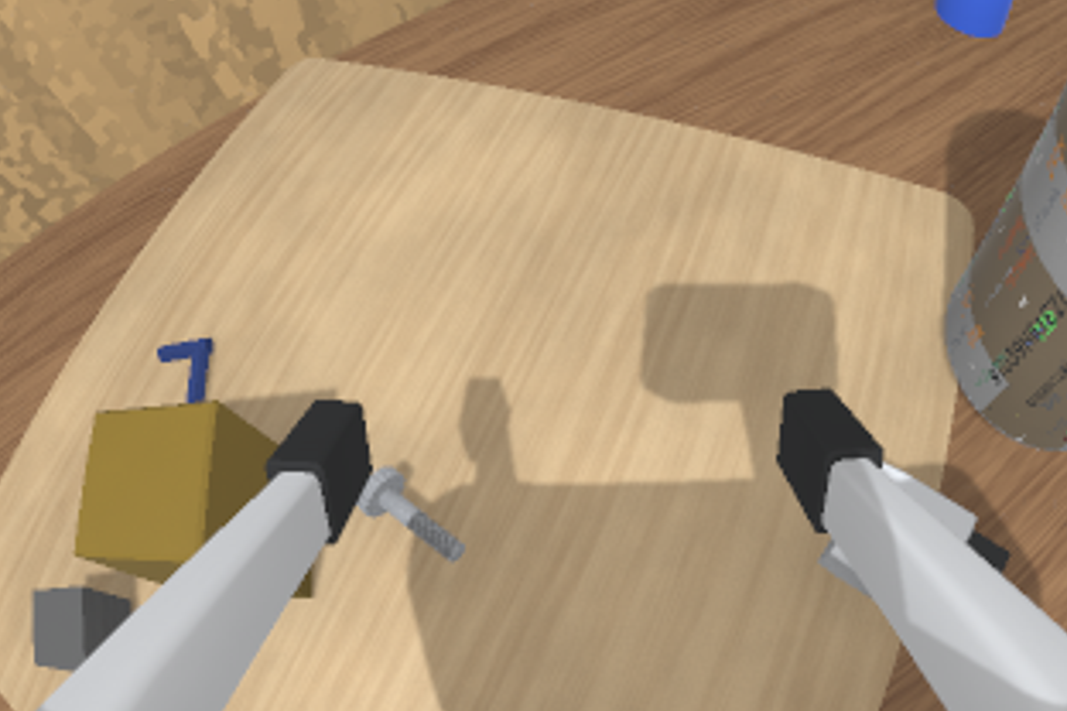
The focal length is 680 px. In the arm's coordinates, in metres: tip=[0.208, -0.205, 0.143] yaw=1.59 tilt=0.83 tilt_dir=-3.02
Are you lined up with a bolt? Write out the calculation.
Bolt: at (388, 500)
Spot straight below the gripper: (604, 518)
Error right in the image ≈ -0.054 m
Error up in the image ≈ 0.004 m
Image right, in the arm's axes = (cos(yaw), sin(yaw)) = (cos(1.59), sin(1.59)) = (-0.019, 1.000)
Image up, in the arm's axes = (-sin(yaw), cos(yaw)) = (-1.000, -0.019)
Move = error right · image right + error up · image up = -0.054 · (-0.019, 1.000) + 0.004 · (-1.000, -0.019) = (-0.003, -0.054) m
Goal = tip + move = (0.208, -0.205) + (-0.003, -0.054) = (0.205, -0.259) m
Distance to move = √((-0.003)² + (-0.054)²) = 0.054 m
Lined up (within 0.02 m)? 0.054 ≥ 0.02, so no
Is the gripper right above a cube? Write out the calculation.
Cube: at (73, 623)
Spot straight below the gripper: (604, 518)
Error right in the image ≈ -0.145 m
Error up in the image ≈ -0.042 m
Image right, in the arm's axes = (cos(yaw), sin(yaw)) = (cos(1.59), sin(1.59)) = (-0.019, 1.000)
Image up, in the arm's axes = (-sin(yaw), cos(yaw)) = (-1.000, -0.019)
Move = error right · image right + error up · image up = -0.145 · (-0.019, 1.000) + (-0.042) · (-1.000, -0.019) = (0.045, -0.144) m
Goal = tip + move = (0.208, -0.205) + (0.045, -0.144) = (0.253, -0.349) m
Distance to move = √(0.045² + (-0.144)²) = 0.151 m
Lined up (within 0.02 m)? 0.151 ≥ 0.02, so no
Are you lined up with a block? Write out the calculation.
Block: at (169, 487)
Spot straight below the gripper: (604, 518)
Error right in the image ≈ -0.089 m
Error up in the image ≈ -0.006 m, ignoring height (the point only appears above the landing spot because of the viewpoint)
Image right, in the arm's axes = (cos(yaw), sin(yaw)) = (cos(1.59), sin(1.59)) = (-0.019, 1.000)
Image up, in the arm's axes = (-sin(yaw), cos(yaw)) = (-1.000, -0.019)
Move = error right · image right + error up · image up = -0.089 · (-0.019, 1.000) + (-0.006) · (-1.000, -0.019) = (0.008, -0.089) m
Goal = tip + move = (0.208, -0.205) + (0.008, -0.089) = (0.216, -0.294) m
Distance to move = √(0.008² + (-0.089)²) = 0.089 m
Lined up (within 0.02 m)? 0.089 ≥ 0.02, so no
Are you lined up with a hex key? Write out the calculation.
Hex key: at (200, 364)
Spot straight below the gripper: (604, 518)
Error right in the image ≈ -0.129 m
Error up in the image ≈ 0.048 m
Image right, in the arm's axes = (cos(yaw), sin(yaw)) = (cos(1.59), sin(1.59)) = (-0.019, 1.000)
Image up, in the arm's axes = (-sin(yaw), cos(yaw)) = (-1.000, -0.019)
Move = error right · image right + error up · image up = -0.129 · (-0.019, 1.000) + 0.048 · (-1.000, -0.019) = (-0.046, -0.130) m
Goal = tip + move = (0.208, -0.205) + (-0.046, -0.130) = (0.162, -0.335) m
Distance to move = √((-0.046)² + (-0.130)²) = 0.138 m
Lined up (within 0.02 m)? 0.138 ≥ 0.02, so no
